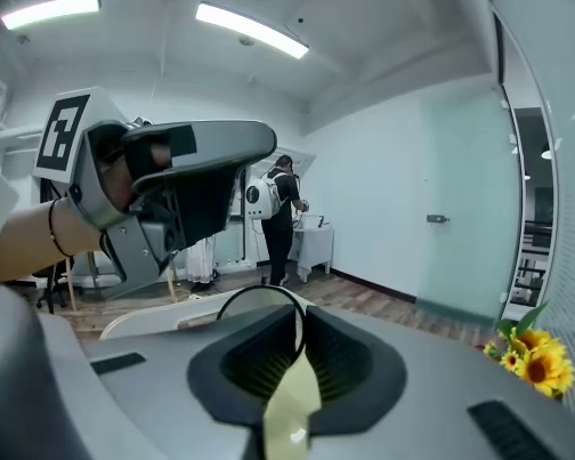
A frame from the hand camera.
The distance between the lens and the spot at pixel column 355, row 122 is 1.864 m.
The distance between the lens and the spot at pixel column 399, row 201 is 1.543 m.
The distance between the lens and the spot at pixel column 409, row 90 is 1.226 m.
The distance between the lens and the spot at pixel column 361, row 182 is 1.920 m.
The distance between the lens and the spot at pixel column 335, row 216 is 2.312 m.
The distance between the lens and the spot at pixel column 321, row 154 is 2.440 m.
